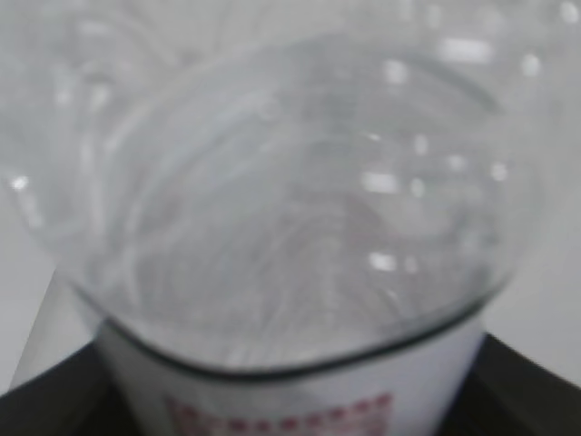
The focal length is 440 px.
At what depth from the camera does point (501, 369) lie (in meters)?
0.076

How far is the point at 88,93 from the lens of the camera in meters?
0.296

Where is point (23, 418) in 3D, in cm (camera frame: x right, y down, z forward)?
(-3.7, 3.0, 6.2)

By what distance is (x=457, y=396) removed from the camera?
0.074m

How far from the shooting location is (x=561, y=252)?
0.287 meters

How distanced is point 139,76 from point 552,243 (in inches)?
11.49

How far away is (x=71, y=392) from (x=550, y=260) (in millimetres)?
297

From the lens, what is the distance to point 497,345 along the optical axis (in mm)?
85

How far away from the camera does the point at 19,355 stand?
37.3 cm

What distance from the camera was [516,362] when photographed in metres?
0.079

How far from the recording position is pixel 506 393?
2.69 inches

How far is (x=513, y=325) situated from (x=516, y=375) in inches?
9.44

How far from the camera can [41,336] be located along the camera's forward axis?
0.385m

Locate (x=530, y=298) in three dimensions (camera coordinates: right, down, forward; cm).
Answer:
(15.2, 6.2, 28.6)

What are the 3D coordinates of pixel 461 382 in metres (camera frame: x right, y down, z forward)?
(0.028, 0.030, 0.074)

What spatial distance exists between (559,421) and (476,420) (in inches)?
0.52

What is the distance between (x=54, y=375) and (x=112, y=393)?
0.012 meters
